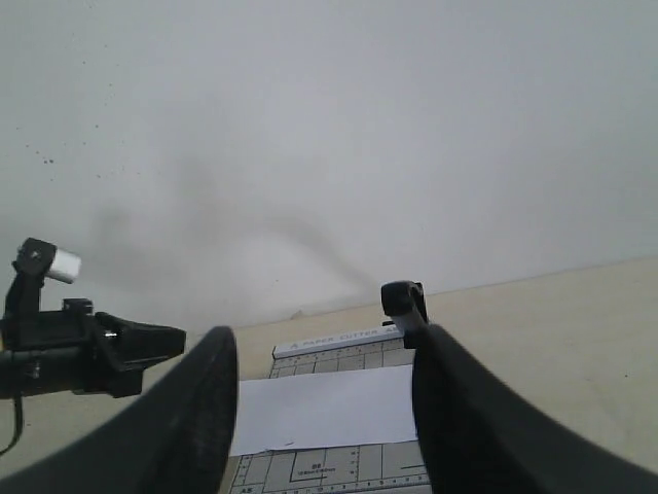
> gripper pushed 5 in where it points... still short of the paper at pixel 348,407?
Yes.
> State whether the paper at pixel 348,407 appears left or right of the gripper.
Right.
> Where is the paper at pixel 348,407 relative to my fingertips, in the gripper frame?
0.9 in to the right, 10.6 in down, 11.9 in forward.
